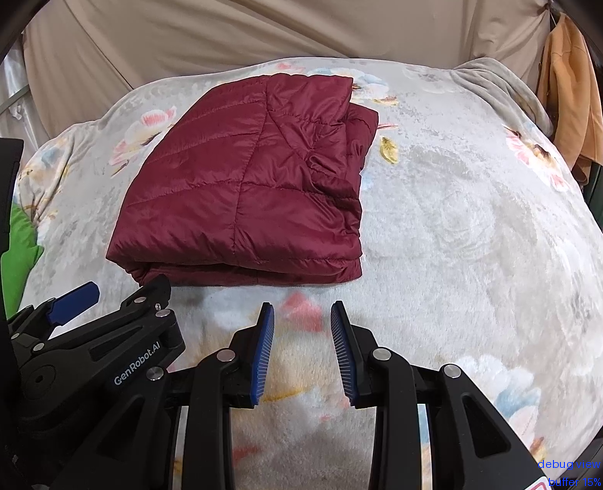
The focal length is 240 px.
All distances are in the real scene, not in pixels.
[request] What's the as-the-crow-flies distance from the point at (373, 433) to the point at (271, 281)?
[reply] 0.157 m
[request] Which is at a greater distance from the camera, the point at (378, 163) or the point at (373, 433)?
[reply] the point at (378, 163)
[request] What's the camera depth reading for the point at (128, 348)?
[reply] 0.072 m
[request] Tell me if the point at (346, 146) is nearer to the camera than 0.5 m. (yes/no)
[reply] yes
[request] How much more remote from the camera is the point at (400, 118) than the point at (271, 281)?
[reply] 0.147 m
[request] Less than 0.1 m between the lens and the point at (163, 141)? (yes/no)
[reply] no
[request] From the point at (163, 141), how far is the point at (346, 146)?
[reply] 0.207 m
